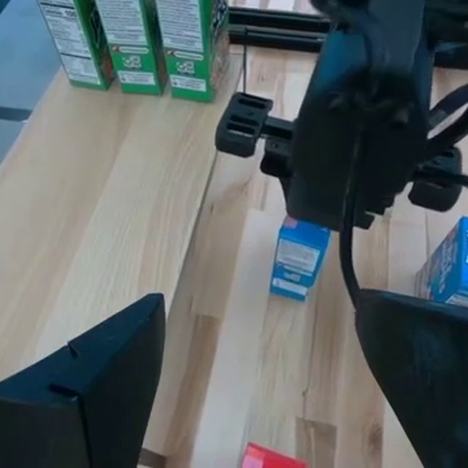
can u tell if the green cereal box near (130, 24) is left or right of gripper Left.
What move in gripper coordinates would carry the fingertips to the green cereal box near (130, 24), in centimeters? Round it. Left 9 centimeters, up 11 centimeters, forward 31 centimeters.
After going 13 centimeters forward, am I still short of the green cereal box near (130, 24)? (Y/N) Y.
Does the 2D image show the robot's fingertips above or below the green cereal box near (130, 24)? Below.
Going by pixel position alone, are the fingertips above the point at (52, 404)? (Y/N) Y.
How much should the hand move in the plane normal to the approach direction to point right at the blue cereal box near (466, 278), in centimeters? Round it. Right 19 centimeters, down 10 centimeters.
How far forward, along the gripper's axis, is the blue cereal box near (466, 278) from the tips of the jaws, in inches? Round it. 9 inches.
